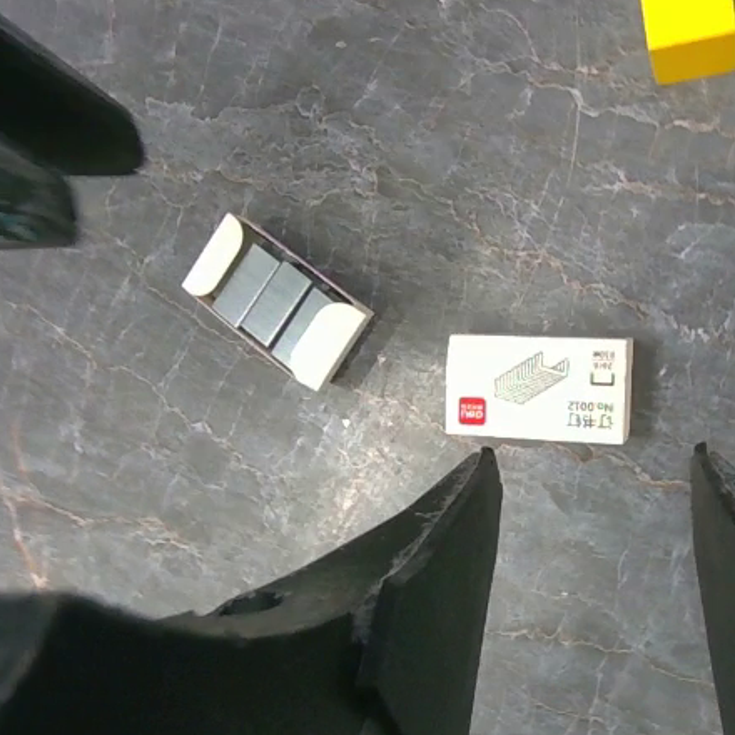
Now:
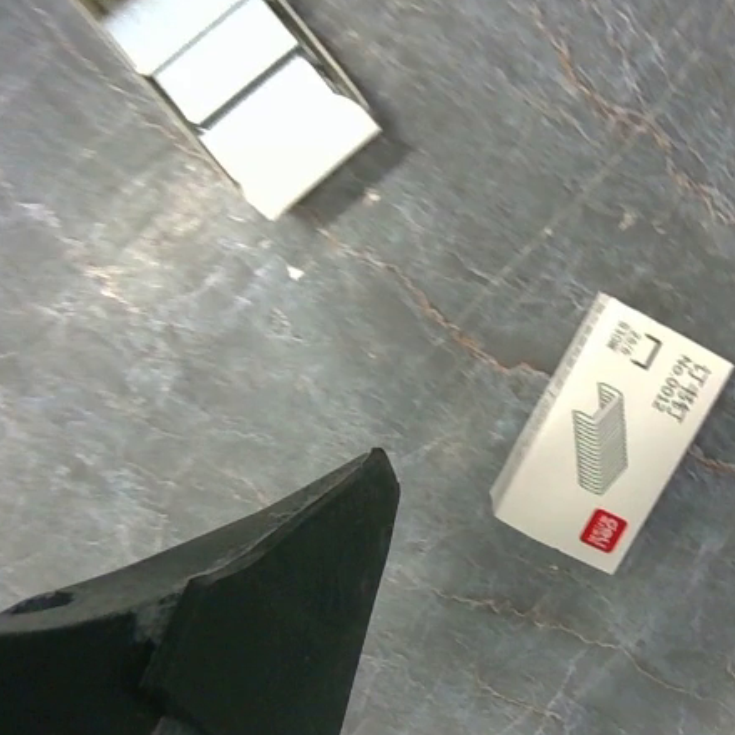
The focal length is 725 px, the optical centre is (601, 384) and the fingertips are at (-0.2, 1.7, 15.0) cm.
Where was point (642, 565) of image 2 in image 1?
[630, 577]
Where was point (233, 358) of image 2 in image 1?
[320, 489]
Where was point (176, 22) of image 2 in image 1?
[246, 292]
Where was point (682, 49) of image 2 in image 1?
[551, 201]
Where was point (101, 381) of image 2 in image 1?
[248, 525]
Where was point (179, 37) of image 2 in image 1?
[249, 300]
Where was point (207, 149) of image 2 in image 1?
[277, 360]
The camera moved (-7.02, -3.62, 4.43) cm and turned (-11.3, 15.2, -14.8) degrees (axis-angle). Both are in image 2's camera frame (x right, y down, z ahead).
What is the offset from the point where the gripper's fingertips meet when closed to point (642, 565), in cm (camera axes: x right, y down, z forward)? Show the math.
Match in image 1: (630, 577)
Lens distortion: small
Corrected for the turn = (630, 577) rotated by (11.3, -15.2, 14.8) degrees = (406, 410)
Shift in x = 406 - 642 = -236 px
Pixels from centre = 406 - 601 = -195 px
Depth = (focal length · move right - pixels from centre · move ahead) / shift = (725 · (-7.02) - (-195) · 4.43) / (-236) = (-5089.5 - (-863.85)) / (-236) = -4225.65 / (-236) = 17.9 cm
Right of the camera = (x - centre x) · depth / focal length = (642 - 601) · 17.9 / 725 = 1.0 cm
Down from the camera = (y - centre y) · depth / focal length = (565 - 384) · 17.9 / 725 = 4.5 cm
From the fingertips = (right, down, depth) - fingertips = (1.0, 4.5, 17.9) - (-0.2, 1.7, 15.0) = (1.2, 2.8, 2.9) cm
Would closing now pinch that exact spot? no
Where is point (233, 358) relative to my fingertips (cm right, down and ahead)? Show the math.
Match in image 1: (320, 489)
Lens distortion: small
Corrected for the turn = (320, 489) rotated by (11.3, -15.2, 14.8) degrees = (66, 236)
Shift in x = 66 - 233 = -167 px
Pixels from centre = 66 - 601 = -535 px
Depth = (focal length · move right - pixels from centre · move ahead) / shift = (725 · (-7.02) - (-535) · 4.43) / (-167) = (-5089.5 - (-2370.05)) / (-167) = -2719.45 / (-167) = 16.3 cm
Right of the camera = (x - centre x) · depth / focal length = (233 - 601) · 16.3 / 725 = -8.3 cm
Down from the camera = (y - centre y) · depth / focal length = (358 - 384) · 16.3 / 725 = -0.6 cm
From the fingertips = (right, down, depth) - fingertips = (-8.3, -0.6, 16.3) - (-0.2, 1.7, 15.0) = (-8.1, -2.3, 1.3) cm
Would closing now pinch that exact spot? no
